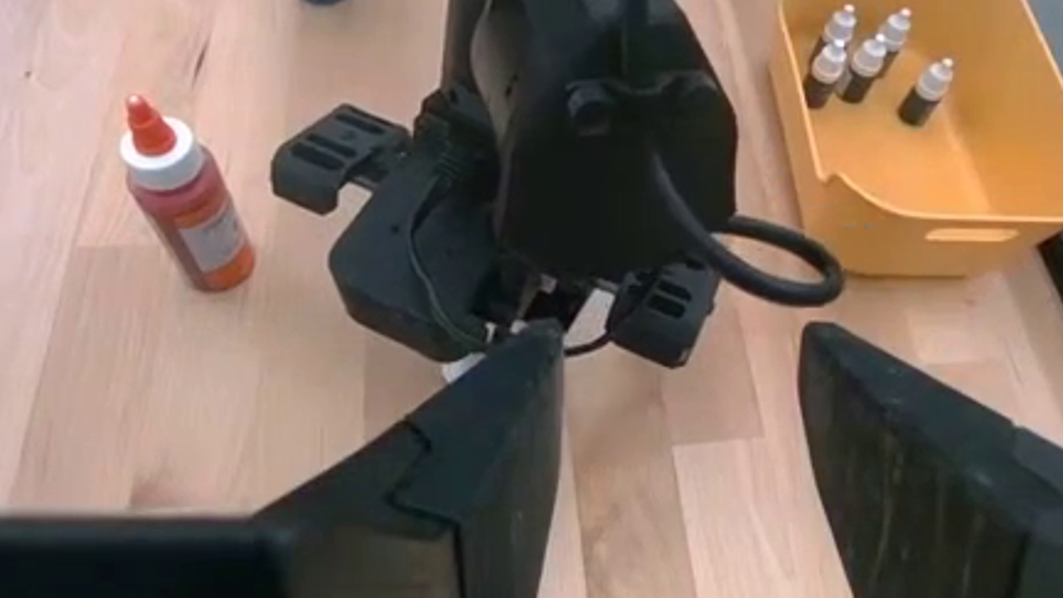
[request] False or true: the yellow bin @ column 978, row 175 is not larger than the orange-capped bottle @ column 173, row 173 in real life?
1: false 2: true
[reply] 1
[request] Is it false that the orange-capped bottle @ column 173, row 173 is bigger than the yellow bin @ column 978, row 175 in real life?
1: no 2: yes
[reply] 2
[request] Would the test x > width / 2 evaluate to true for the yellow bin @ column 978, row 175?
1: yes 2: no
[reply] 1
